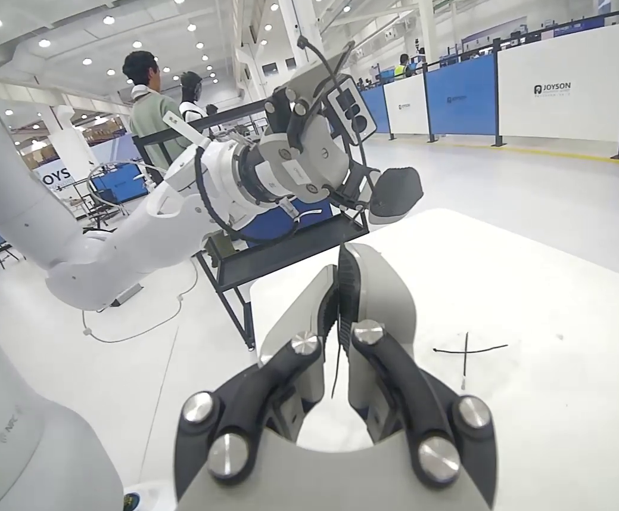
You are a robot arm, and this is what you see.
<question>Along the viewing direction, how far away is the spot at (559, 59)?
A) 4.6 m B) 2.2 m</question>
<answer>B</answer>
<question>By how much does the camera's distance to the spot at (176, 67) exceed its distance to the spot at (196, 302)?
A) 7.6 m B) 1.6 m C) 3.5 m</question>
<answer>C</answer>
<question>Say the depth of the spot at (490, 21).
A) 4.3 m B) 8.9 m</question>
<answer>A</answer>
